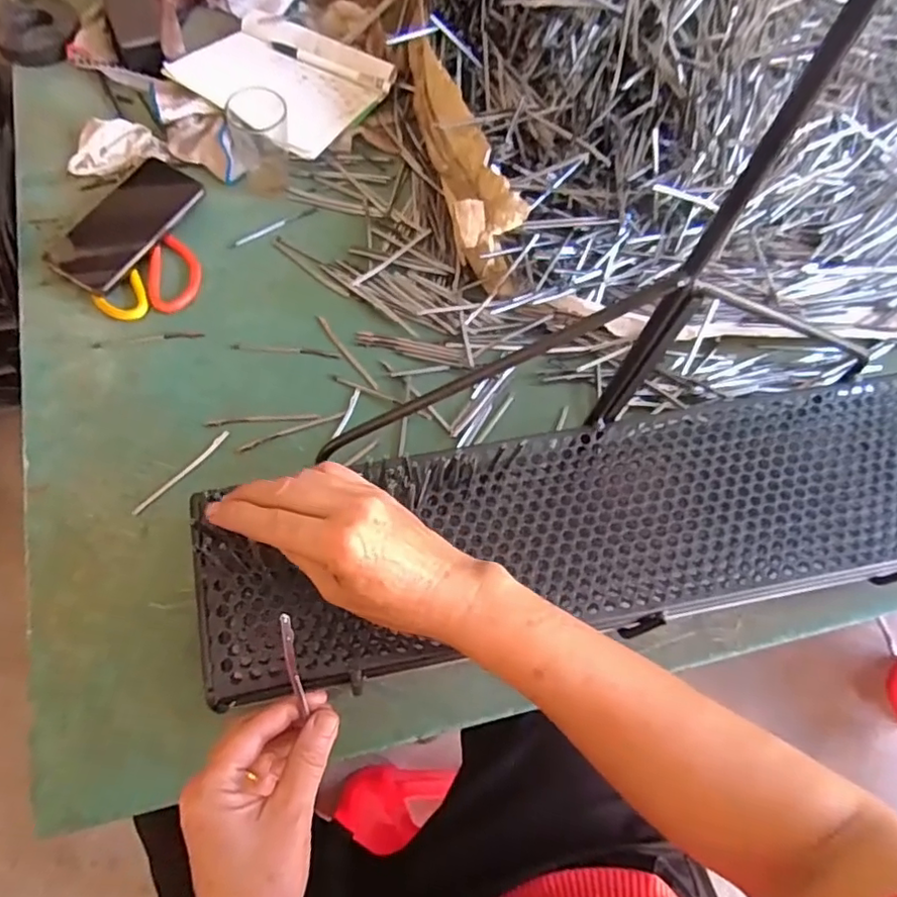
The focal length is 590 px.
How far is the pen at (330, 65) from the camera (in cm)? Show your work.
Edge pixels: (272, 46), (388, 87)
Physical size parallel to the image plane ~ 14.0 cm
Size in pixels = sqrt((388 - 272)**2 + (87 - 46)**2) = 123 px
Distance from the camera = focal length * physical size / size in pixels = 590 * 14.0 / 123 = 67.2 cm
